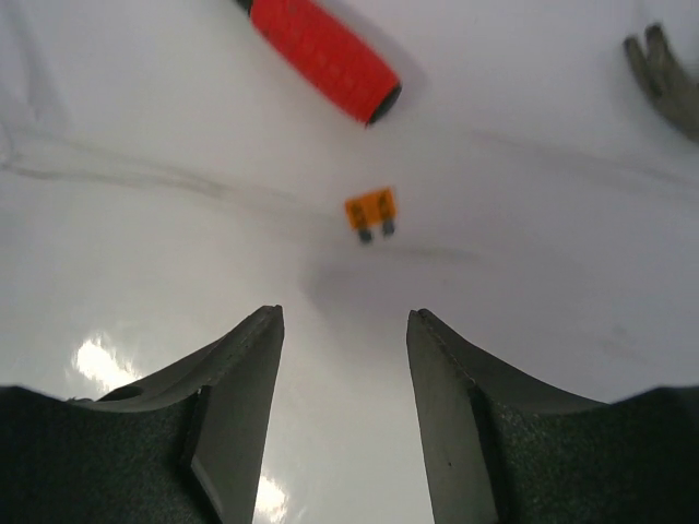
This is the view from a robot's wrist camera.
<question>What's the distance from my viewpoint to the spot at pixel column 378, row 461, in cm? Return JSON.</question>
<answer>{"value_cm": 18.3}</answer>
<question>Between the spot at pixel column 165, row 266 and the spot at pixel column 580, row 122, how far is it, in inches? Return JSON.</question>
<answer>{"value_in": 6.8}</answer>
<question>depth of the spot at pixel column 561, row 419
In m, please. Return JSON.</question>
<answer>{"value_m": 0.043}</answer>
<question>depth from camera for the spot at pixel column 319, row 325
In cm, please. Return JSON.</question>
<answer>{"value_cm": 17.4}</answer>
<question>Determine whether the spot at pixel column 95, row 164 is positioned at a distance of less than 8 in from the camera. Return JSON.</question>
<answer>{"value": true}</answer>
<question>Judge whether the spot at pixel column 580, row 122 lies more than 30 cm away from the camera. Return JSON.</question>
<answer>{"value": false}</answer>
